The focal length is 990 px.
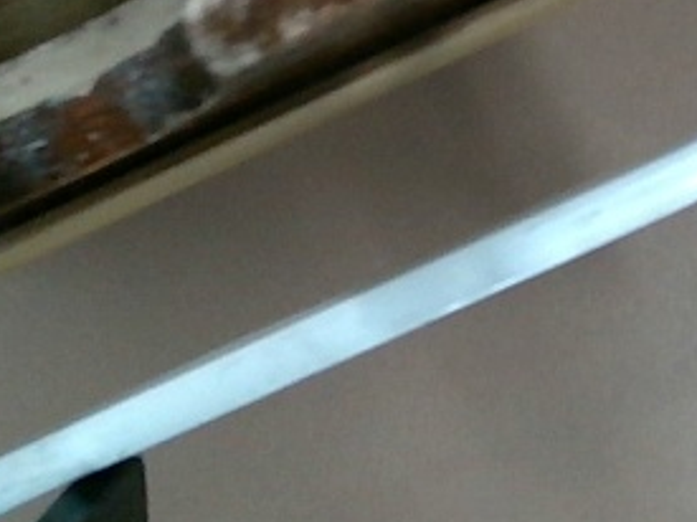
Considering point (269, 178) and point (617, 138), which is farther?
point (269, 178)

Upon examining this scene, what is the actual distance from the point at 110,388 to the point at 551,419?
5.16 inches

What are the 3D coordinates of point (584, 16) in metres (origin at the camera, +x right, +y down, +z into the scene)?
(0.066, -0.069, 0.266)

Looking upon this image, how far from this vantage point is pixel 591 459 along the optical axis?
0.926 feet

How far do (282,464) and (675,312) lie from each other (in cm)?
12.3

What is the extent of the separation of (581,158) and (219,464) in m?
0.140

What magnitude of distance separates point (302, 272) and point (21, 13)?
0.435 feet

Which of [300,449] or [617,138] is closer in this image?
[617,138]

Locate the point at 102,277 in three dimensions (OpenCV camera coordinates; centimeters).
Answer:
(-7.2, 0.4, 30.9)

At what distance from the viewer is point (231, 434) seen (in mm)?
306

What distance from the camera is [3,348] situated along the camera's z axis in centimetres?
31.9

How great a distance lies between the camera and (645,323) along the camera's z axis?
0.898 ft

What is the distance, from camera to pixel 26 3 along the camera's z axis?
17.8cm

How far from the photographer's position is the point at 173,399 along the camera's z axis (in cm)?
13.9

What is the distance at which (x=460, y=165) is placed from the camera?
0.918ft

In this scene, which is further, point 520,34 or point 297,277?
point 297,277

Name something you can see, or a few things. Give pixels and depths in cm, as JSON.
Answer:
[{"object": "white U-shaped handle", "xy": [444, 292], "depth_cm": 12.9}]

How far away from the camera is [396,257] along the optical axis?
0.288 meters
